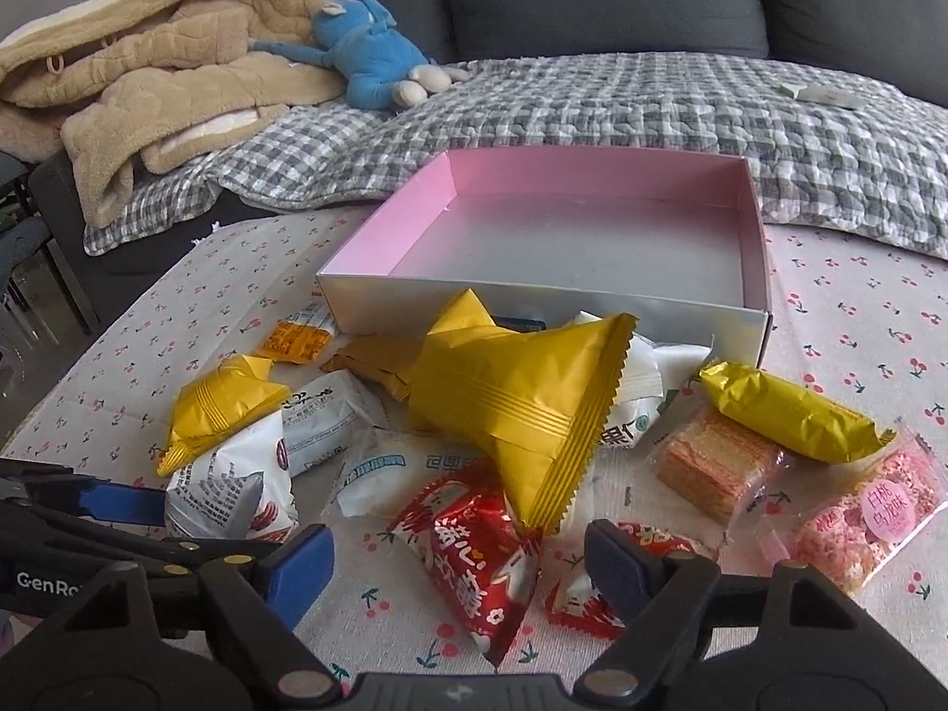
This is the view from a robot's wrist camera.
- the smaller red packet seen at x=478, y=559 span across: 3.6 centimetres.
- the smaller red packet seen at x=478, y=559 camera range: 16.7 centimetres.
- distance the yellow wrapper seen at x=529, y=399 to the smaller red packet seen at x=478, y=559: 5.5 centimetres.
